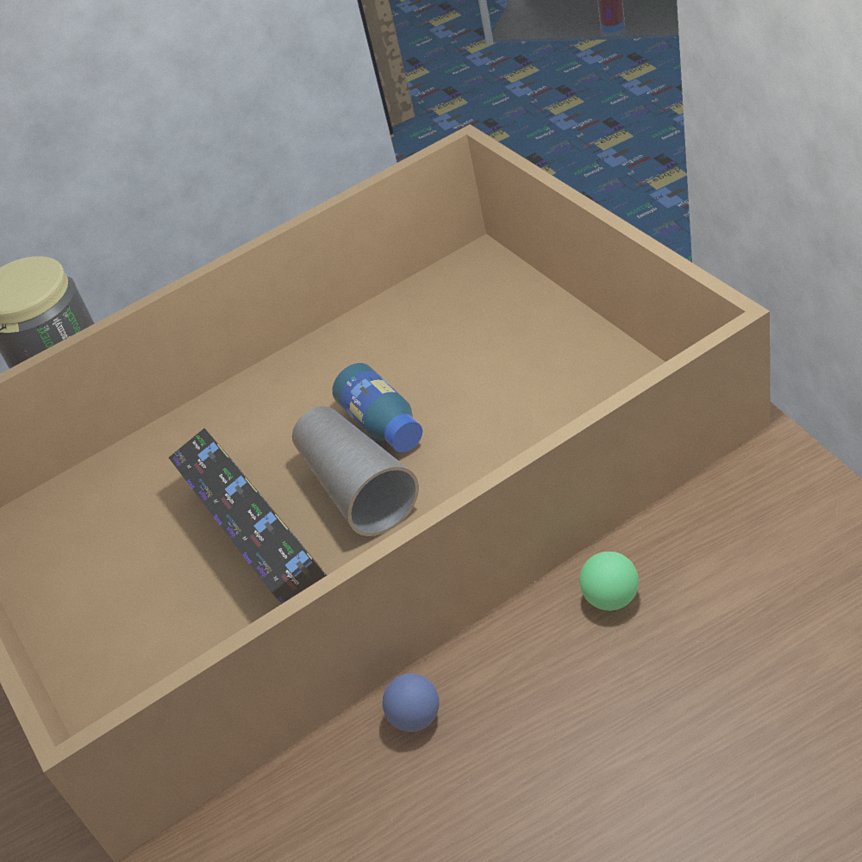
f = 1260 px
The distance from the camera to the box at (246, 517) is 99 cm.
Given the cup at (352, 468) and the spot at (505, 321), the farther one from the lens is the spot at (505, 321).
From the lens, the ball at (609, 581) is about 90 cm away.
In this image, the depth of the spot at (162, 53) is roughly 148 cm.
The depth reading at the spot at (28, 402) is 109 cm.
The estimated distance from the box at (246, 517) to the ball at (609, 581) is 29 cm.
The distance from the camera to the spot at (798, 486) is 97 cm.
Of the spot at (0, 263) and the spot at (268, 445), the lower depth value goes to the spot at (268, 445).
